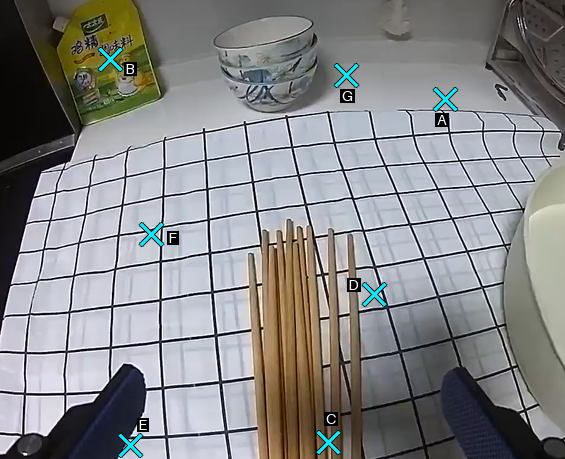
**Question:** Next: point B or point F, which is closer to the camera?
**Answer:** Point F is in front.

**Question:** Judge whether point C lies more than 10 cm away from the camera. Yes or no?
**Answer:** Yes

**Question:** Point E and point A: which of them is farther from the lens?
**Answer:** Point A is further away.

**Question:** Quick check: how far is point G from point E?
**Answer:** Roughly 52.2 cm.

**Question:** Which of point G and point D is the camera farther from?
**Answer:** Point G is further.

